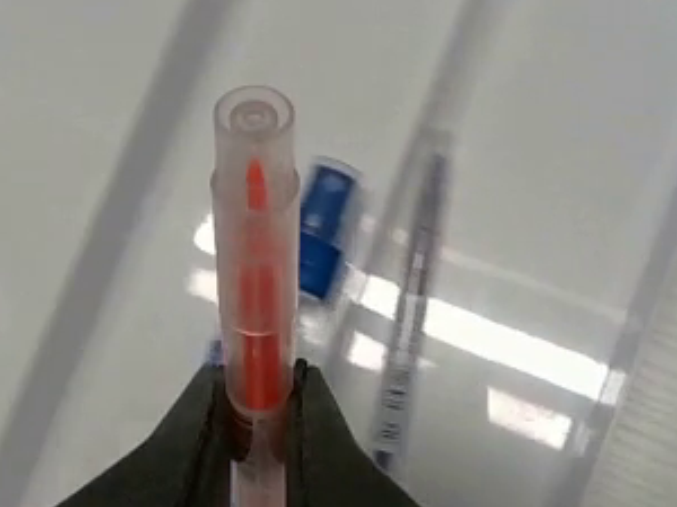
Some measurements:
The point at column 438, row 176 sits 28.2 cm from the camera.
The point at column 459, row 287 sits 27.6 cm from the camera.
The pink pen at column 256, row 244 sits 10.4 cm from the camera.
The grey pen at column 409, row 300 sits 27.6 cm from the camera.
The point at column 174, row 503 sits 8.7 cm from the camera.
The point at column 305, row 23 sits 29.6 cm from the camera.
